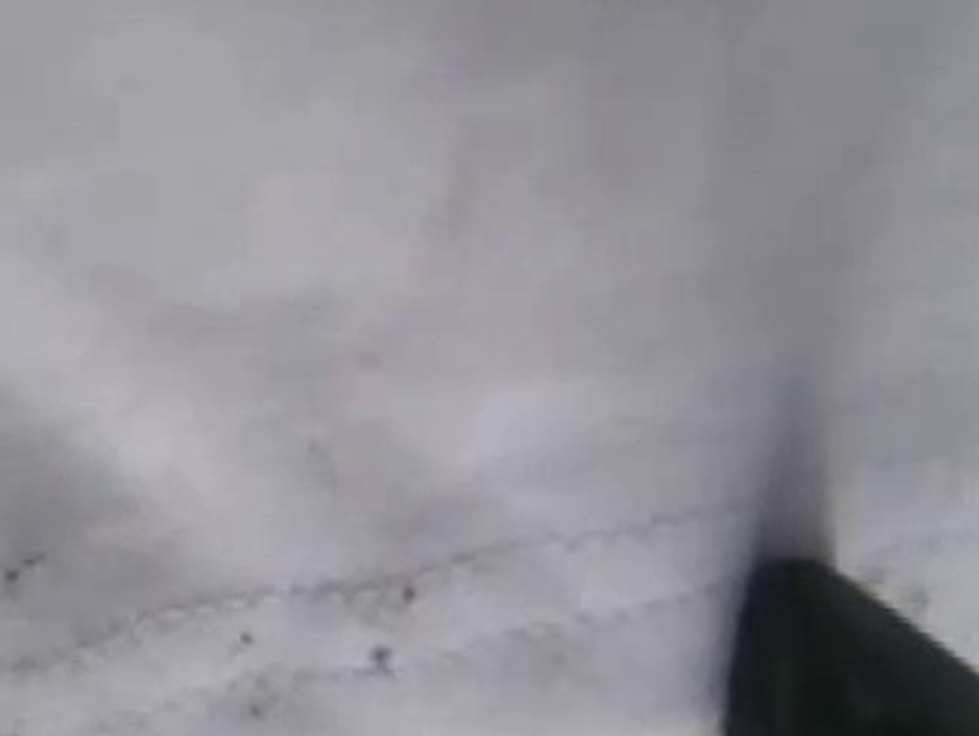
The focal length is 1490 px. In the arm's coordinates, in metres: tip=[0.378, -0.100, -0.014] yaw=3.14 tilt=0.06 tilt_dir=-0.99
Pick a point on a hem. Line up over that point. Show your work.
Hem: pixel (335, 634)
Where the gripper would land: (277, 651)
Gap right in the image ≈ 0.004 m
Gap up in the image ≈ 0.001 m
Image right, in the arm's axes = (cos(yaw), sin(yaw)) = (cos(3.14), sin(3.14)) = (-1.000, 0.002)
Image up, in the arm's axes = (-sin(yaw), cos(yaw)) = (-0.002, -1.000)
Move = gap right × image right + gap up × image up = 0.004 × (-1.000, 0.002) + 0.001 × (-0.002, -1.000) = (-0.004, -0.001) m
New position = tip + move = (0.378, -0.100) + (-0.004, -0.001) = (0.374, -0.101) m
Length of the move = √((-0.004)² + (-0.001)²) = 0.004 m
Lined up to begin with (within 0.02 m)? 0.004 < 0.02, so yes
